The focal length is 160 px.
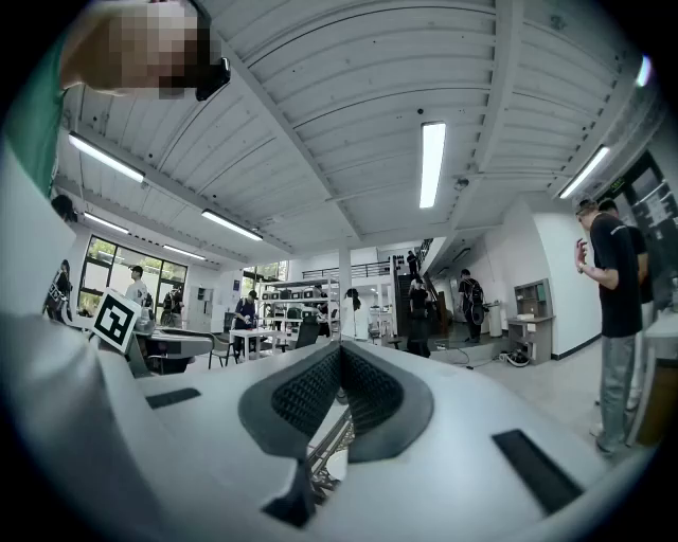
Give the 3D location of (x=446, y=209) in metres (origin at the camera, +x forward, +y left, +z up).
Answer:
(2.642, -1.986, 1.080)

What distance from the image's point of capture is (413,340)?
2058 millimetres

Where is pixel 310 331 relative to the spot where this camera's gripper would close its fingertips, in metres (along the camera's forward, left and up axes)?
(2.493, 0.527, -1.082)

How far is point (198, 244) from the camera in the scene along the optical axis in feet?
11.651

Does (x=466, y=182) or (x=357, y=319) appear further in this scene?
(x=357, y=319)

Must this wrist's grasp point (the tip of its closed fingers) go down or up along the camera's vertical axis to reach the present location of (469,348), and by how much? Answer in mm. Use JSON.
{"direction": "down", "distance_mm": 1563}

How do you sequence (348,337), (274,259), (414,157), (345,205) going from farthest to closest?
(274,259) > (345,205) > (348,337) > (414,157)

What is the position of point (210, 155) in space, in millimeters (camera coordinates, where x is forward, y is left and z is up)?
(1394, 1620, 1363)

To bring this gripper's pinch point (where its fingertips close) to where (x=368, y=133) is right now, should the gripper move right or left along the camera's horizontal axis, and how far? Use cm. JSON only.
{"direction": "right", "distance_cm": 28.2}

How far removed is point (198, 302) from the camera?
14.672 feet

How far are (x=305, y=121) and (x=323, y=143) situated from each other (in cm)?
32.3

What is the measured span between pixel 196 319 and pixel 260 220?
4.563 m

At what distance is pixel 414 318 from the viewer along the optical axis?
2476 millimetres

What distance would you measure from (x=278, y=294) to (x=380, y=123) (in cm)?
380.4

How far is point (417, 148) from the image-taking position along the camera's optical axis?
152.6 cm

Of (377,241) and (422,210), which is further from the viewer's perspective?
(377,241)

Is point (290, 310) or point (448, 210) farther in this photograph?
point (290, 310)

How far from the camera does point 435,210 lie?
106.38 inches

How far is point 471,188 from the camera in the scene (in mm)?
1812

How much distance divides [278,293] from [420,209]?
3.607 meters

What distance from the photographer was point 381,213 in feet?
9.487

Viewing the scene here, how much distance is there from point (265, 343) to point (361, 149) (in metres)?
4.725

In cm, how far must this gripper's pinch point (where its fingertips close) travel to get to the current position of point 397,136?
204.3

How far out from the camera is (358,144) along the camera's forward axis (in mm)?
1538

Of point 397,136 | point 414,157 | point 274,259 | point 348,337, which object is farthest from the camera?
point 274,259

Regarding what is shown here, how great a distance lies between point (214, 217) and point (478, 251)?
627.8 centimetres

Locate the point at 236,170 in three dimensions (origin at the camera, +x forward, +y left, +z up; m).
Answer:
(1.732, 1.410, 1.272)
